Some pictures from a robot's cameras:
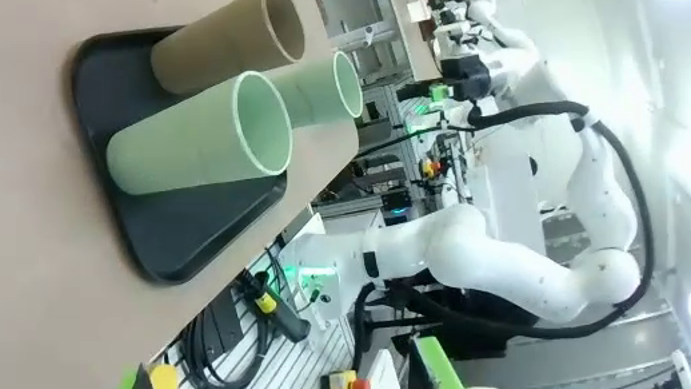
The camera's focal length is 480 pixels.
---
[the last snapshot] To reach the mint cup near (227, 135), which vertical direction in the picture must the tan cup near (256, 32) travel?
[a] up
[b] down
b
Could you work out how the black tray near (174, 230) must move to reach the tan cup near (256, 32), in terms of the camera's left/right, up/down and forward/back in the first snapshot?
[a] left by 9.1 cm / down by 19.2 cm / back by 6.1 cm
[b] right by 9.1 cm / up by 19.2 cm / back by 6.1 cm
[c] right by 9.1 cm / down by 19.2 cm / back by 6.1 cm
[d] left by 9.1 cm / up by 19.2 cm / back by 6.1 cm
b
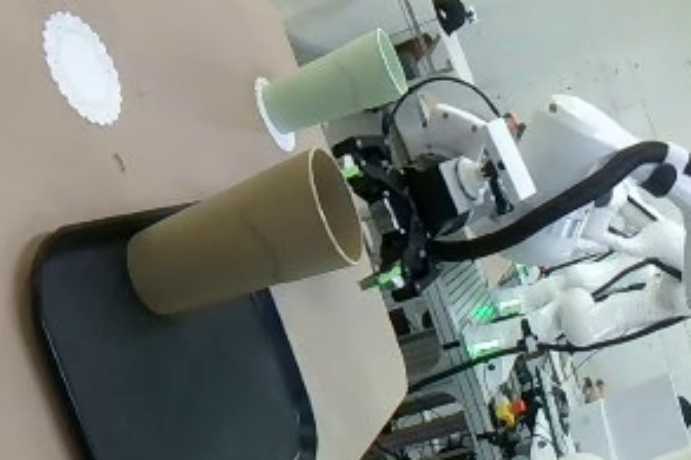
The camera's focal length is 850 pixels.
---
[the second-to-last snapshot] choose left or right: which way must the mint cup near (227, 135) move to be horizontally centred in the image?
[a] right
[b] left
a
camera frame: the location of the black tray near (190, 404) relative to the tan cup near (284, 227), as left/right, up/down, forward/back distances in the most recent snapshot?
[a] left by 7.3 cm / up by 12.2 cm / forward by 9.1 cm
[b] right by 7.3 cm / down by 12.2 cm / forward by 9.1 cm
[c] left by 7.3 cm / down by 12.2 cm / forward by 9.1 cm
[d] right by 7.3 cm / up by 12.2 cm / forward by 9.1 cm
c
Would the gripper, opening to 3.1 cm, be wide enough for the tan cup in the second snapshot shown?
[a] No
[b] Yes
a
